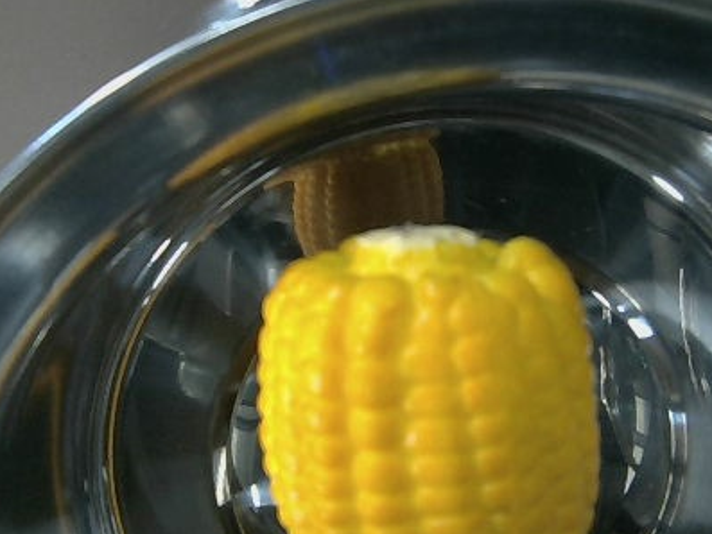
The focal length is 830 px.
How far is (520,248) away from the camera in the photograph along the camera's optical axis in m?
0.127

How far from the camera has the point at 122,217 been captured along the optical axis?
0.136 meters

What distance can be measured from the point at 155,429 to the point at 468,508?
0.131 metres

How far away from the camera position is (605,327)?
241 mm

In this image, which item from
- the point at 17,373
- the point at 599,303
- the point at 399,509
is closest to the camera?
the point at 399,509

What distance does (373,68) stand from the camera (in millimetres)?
132

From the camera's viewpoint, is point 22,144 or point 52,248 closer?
point 52,248

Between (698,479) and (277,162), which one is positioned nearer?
(277,162)

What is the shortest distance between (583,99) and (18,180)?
0.314 feet

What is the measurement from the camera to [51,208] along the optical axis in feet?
0.427

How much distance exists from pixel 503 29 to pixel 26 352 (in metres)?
0.096

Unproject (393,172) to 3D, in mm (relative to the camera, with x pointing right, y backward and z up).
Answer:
(8, -176, 20)

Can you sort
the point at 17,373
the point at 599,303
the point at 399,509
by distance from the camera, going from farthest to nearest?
the point at 599,303
the point at 17,373
the point at 399,509

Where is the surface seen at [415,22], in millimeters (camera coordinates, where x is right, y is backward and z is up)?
(9, -127, 38)

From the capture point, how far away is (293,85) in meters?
0.131

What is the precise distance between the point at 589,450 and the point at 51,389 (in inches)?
4.20

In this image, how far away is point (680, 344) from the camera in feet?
0.770

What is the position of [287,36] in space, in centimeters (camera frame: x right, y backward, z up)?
(-1.0, -12.5, 3.5)

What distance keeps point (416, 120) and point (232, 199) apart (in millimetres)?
40

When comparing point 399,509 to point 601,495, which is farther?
point 601,495

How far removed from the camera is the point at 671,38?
131 mm

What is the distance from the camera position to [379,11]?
0.410 feet

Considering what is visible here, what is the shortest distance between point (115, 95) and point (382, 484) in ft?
0.226
